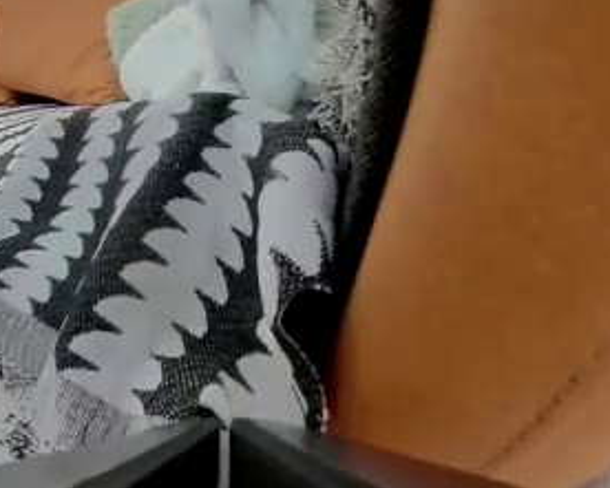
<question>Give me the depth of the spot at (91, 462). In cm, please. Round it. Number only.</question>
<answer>6</answer>
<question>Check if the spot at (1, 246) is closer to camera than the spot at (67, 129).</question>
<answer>Yes</answer>
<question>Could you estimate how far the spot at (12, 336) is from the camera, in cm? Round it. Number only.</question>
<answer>13</answer>
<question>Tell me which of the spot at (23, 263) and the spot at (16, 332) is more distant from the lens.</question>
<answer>spot at (23, 263)</answer>
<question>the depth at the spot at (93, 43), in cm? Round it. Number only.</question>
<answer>52</answer>
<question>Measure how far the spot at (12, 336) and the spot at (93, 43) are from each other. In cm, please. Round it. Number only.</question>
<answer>66</answer>
